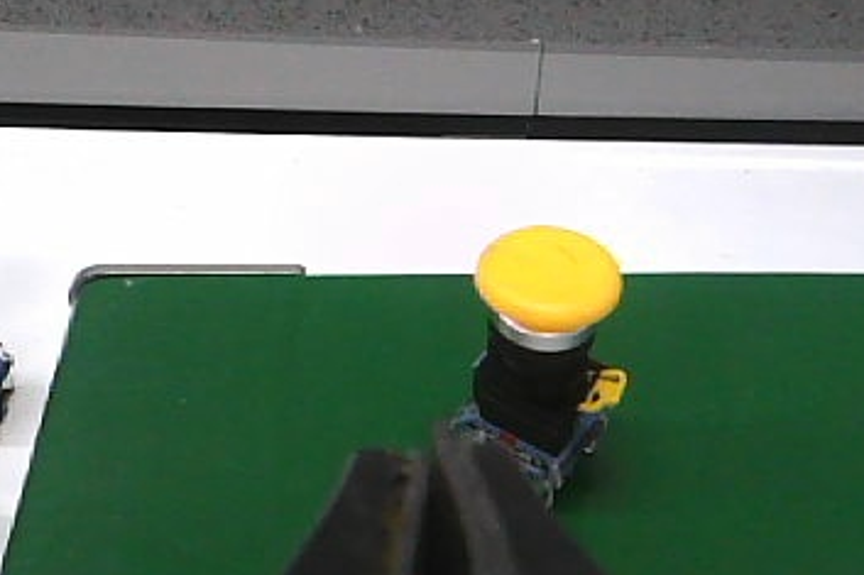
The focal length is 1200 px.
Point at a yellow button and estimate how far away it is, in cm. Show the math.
Pixel: (544, 277)
Endpoints: (476, 278), (620, 278)
Span in pixels = 620 - 476 = 144 px
Actual span ≈ 3.7 cm
Distance = focal length · actual span / span in pixels = 1200 · 3.7 / 144 = 30.8 cm
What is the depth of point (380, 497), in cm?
10.4
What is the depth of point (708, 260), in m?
0.534
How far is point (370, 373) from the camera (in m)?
0.381
